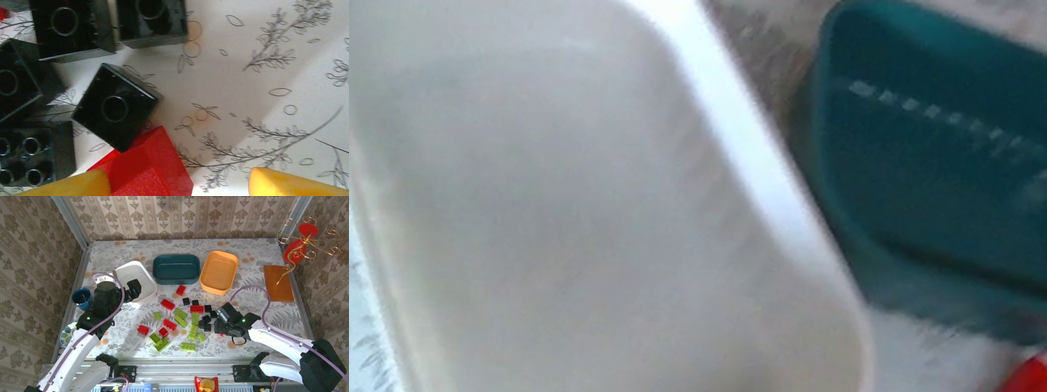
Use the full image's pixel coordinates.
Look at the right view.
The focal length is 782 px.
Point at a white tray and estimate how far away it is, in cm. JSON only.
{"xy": [565, 249], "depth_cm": 33.5}
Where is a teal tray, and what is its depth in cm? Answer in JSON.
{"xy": [1006, 189], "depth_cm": 46.1}
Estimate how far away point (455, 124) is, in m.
0.34
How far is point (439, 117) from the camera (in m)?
0.34
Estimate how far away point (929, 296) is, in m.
0.35
